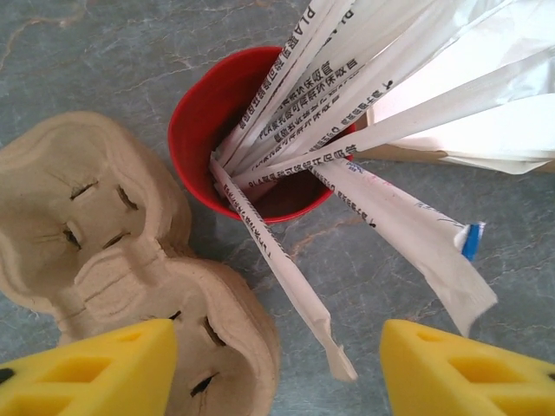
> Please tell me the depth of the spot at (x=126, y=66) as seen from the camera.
29.8 centimetres.
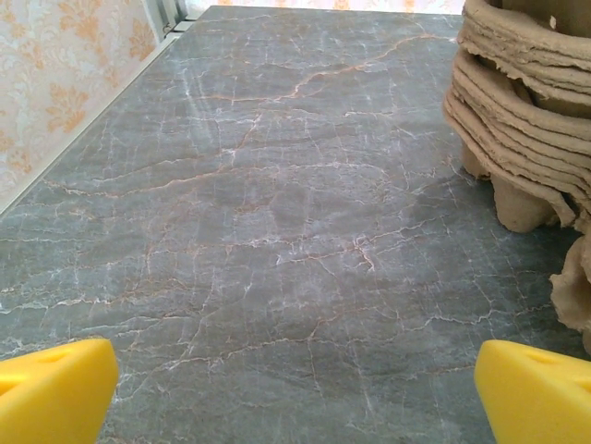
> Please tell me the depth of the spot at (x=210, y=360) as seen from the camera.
16.3 centimetres.
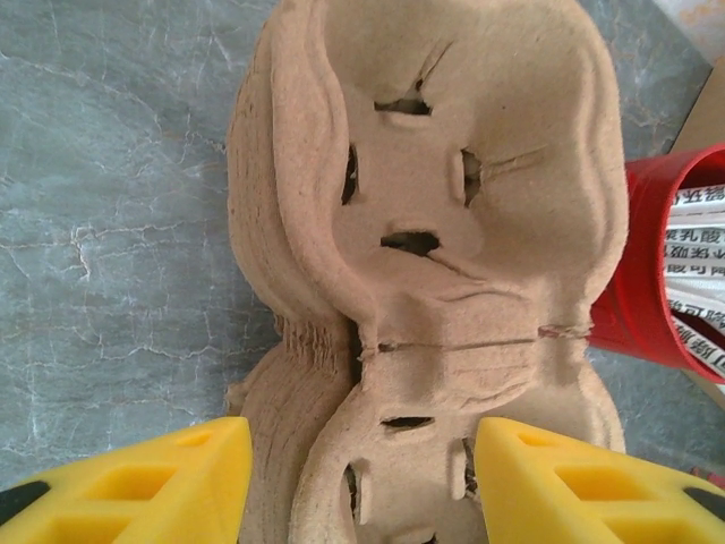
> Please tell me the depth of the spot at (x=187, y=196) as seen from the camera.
19.5 centimetres.
